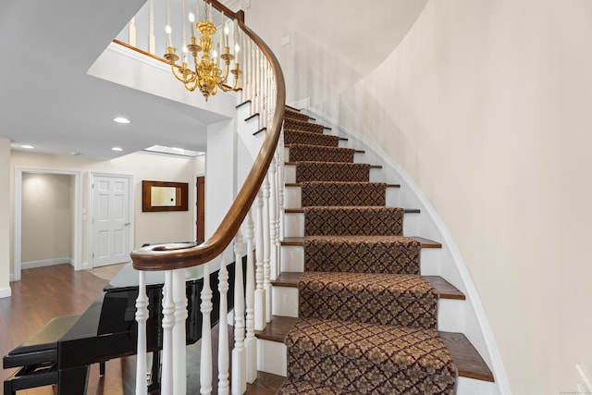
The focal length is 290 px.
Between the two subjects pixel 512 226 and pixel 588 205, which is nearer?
pixel 588 205

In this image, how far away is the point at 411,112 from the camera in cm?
225

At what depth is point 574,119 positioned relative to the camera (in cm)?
78

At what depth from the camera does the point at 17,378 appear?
1.64 meters

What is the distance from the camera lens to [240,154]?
339cm

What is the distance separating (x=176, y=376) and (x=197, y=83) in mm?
2086

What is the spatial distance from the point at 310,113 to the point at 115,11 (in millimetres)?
2796

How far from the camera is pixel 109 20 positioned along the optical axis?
5.10 feet

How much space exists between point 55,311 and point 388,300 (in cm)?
451

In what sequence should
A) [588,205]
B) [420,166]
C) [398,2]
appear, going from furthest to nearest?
1. [398,2]
2. [420,166]
3. [588,205]

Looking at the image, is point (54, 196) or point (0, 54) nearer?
point (0, 54)

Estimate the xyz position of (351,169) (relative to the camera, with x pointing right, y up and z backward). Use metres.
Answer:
(0.52, 0.26, -2.66)

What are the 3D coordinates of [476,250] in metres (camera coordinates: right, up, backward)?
(0.86, -0.25, -1.37)

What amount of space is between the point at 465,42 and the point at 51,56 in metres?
2.51

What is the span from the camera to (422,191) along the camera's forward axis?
2.10 m

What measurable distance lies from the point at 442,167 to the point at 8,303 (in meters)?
5.77

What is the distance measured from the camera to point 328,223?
2074mm

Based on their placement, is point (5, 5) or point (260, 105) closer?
point (5, 5)

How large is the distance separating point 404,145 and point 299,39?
2.76 metres

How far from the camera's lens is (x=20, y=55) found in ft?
6.03

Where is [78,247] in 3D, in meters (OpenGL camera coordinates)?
(-4.61, -1.06, -6.09)

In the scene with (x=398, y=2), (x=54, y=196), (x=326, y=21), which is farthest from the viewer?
(x=54, y=196)

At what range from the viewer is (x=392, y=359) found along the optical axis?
1180 mm
